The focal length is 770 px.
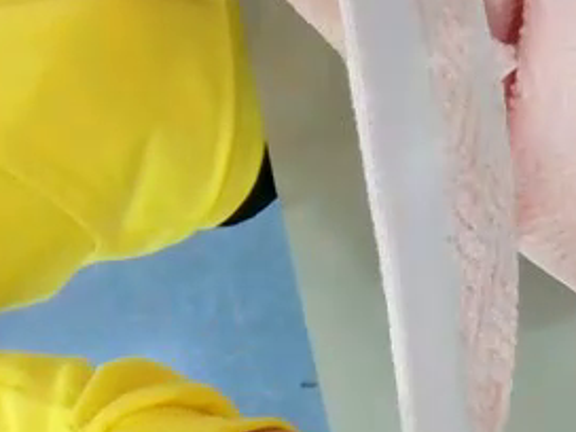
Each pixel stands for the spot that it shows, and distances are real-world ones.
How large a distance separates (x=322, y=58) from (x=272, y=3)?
6.8 centimetres

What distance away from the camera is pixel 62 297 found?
7.451 feet

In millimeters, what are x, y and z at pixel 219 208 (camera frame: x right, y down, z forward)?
(-66, -7, 726)

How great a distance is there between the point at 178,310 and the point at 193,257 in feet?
0.550

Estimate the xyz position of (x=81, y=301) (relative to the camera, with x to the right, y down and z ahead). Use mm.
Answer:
(-617, 245, 2225)

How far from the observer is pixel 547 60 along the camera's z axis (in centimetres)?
44.7

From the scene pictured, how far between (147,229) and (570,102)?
0.367 metres

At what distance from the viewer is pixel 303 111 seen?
641 mm

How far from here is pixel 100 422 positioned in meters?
0.340

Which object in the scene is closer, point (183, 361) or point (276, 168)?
point (276, 168)

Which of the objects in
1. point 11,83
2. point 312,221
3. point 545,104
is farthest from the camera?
point 312,221

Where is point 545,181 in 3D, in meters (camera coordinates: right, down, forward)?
(0.163, -0.024, 0.470)

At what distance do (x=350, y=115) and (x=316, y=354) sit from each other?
221mm

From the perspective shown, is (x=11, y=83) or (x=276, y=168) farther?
(x=276, y=168)

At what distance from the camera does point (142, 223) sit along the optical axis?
0.644 m

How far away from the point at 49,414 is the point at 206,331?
1.606 meters

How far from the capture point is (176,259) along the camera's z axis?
1.970m

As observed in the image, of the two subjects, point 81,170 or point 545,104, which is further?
point 81,170

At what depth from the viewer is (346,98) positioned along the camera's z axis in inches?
24.22

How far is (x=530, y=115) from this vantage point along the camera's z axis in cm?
45.8

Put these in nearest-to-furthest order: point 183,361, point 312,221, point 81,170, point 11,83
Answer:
point 11,83 < point 81,170 < point 312,221 < point 183,361

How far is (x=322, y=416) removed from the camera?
5.956ft

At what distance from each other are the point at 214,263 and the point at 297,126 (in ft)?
4.193
